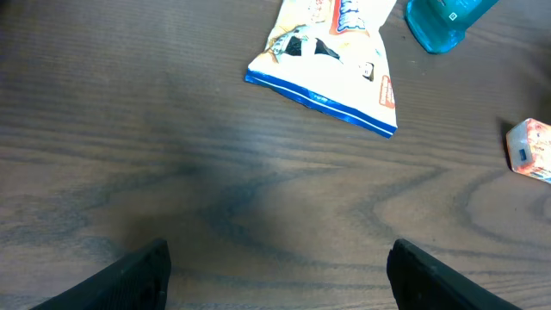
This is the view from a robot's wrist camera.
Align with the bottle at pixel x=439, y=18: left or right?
Hmm, right.
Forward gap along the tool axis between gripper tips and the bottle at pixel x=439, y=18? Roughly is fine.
About 27 centimetres, forward only.
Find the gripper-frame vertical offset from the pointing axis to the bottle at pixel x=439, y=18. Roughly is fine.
Around 7 centimetres up, I think.
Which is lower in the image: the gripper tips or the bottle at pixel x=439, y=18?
The gripper tips are lower in the image.
